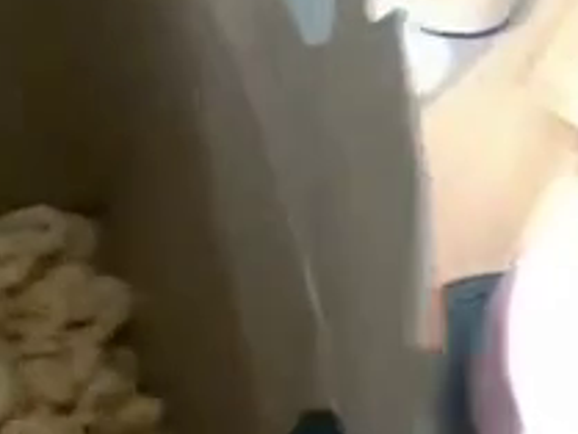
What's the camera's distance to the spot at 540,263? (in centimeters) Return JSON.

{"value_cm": 38.0}

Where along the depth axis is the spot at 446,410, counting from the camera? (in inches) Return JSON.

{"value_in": 17.1}

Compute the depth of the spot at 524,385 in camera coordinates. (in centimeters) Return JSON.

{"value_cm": 35.3}

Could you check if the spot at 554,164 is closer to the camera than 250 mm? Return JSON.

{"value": false}

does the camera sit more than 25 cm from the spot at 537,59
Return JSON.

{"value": true}

